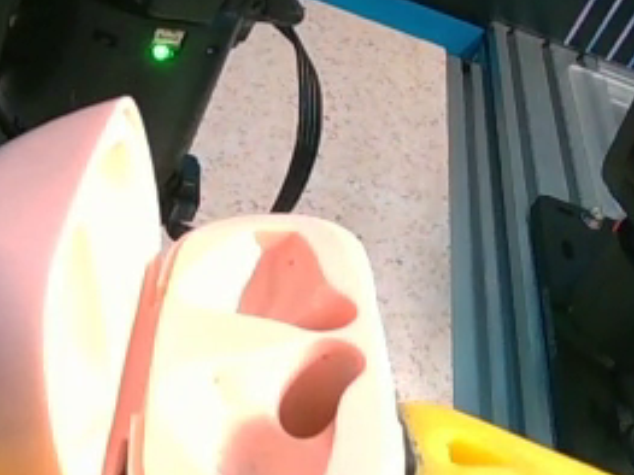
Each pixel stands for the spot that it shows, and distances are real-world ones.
The straight-line distance between the spot at (x=553, y=85) and the spot at (x=389, y=83) is 14.7 centimeters.
The distance from the pink charging case at (x=261, y=442) to the spot at (x=22, y=386) is 1.9 centimeters.
The scene depth at the pink charging case at (x=261, y=442) is 7.6 centimeters.
The picture puts the spot at (x=145, y=456) at a depth of 7.1 centimeters.
